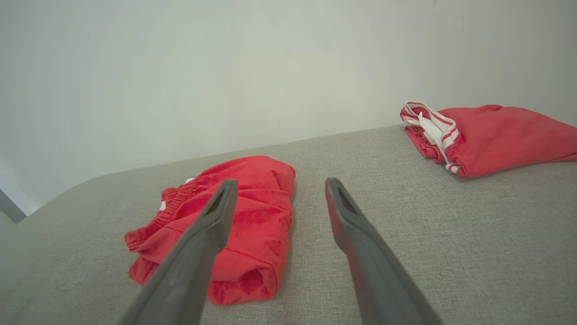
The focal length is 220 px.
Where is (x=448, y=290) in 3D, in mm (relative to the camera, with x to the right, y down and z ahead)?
(117, 82, 158)

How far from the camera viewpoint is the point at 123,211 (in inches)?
12.78

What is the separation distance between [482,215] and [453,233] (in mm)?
39

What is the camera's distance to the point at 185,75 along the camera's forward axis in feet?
1.89

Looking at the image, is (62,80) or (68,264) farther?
(62,80)

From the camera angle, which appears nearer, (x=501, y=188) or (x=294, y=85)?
(x=501, y=188)

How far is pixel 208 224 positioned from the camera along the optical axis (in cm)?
8.1

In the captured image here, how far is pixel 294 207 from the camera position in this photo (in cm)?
26.1

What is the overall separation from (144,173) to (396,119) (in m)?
0.61

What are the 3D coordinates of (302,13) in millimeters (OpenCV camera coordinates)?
(28, -372, 487)

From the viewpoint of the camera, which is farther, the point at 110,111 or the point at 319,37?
the point at 110,111

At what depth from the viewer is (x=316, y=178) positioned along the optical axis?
0.30 metres

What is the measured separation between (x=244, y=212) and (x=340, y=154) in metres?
0.20

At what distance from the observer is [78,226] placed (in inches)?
12.41

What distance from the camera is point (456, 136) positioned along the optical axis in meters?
0.27

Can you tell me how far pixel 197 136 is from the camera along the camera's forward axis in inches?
25.85

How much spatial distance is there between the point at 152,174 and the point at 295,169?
0.30 meters

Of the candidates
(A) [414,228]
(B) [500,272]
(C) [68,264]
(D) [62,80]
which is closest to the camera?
(B) [500,272]

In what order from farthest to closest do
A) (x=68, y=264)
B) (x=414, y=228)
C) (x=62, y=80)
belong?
(x=62, y=80)
(x=68, y=264)
(x=414, y=228)

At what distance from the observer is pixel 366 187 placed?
26.8cm

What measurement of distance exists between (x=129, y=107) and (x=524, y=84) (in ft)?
3.42

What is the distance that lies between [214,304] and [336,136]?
35.9 cm

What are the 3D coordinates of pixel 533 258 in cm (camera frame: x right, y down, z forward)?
(19.1, 6.2, 16.2)
